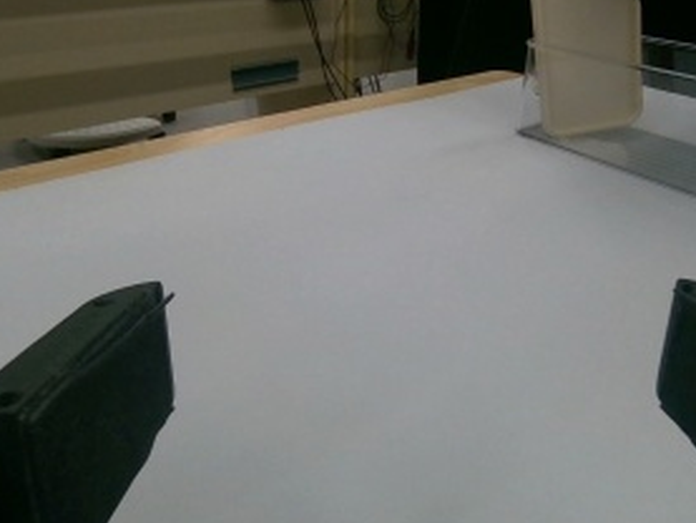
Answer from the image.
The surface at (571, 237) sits 31.0 centimetres from the camera.
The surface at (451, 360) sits 22.4 centimetres from the camera.
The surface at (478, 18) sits 138.3 centimetres from the camera.
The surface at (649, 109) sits 46.0 centimetres from the camera.
